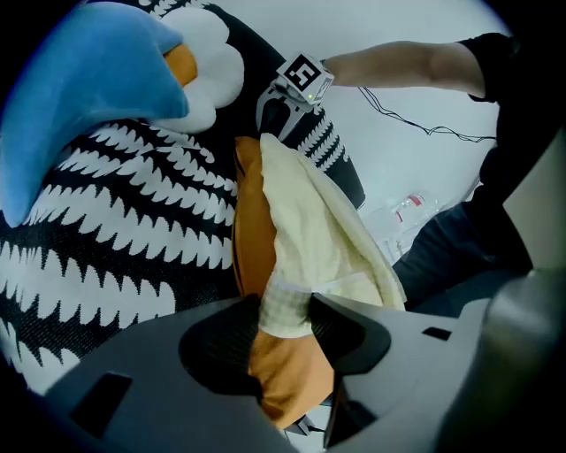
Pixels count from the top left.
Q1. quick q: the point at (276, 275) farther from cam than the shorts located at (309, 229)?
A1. No

